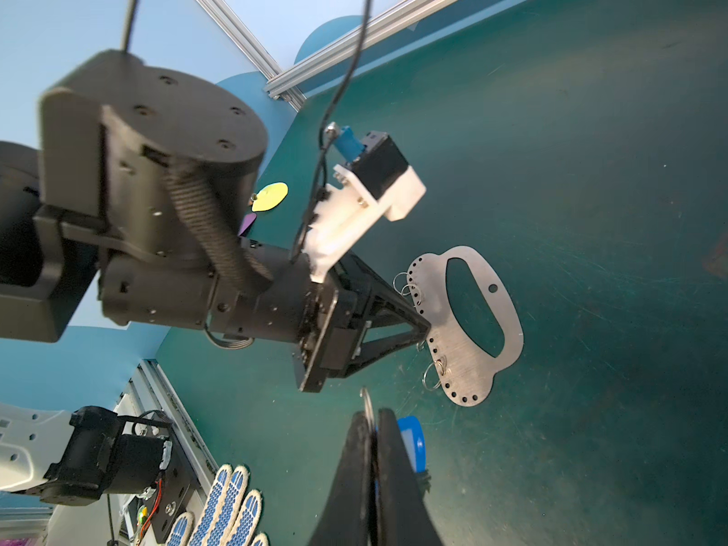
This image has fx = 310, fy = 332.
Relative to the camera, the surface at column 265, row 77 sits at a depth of 789 mm.
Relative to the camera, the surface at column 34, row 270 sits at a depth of 140 mm.
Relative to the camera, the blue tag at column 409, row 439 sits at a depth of 85 mm.
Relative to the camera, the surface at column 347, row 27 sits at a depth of 604 mm.
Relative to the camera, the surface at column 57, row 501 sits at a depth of 368 mm.
